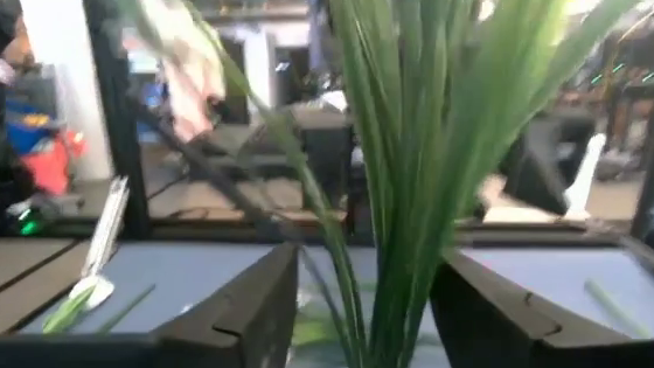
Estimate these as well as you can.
Question: Please compare the point at <112, 323> and the point at <34, 208> and say which is nearer to the camera.
Answer: the point at <112, 323>

Question: Depth reading at the point at <13, 40>?
Answer: around 59.8 cm

Question: Estimate how far from the lens the point at <589, 282> is.
Answer: around 48.1 cm

Question: Report the depth value at the point at <105, 134>.
Answer: around 56.1 cm

Question: Say the depth of the point at <179, 271>.
Answer: around 52.3 cm

Question: Please report the distance between the lens and the point at <5, 243>.
Answer: around 62.6 cm

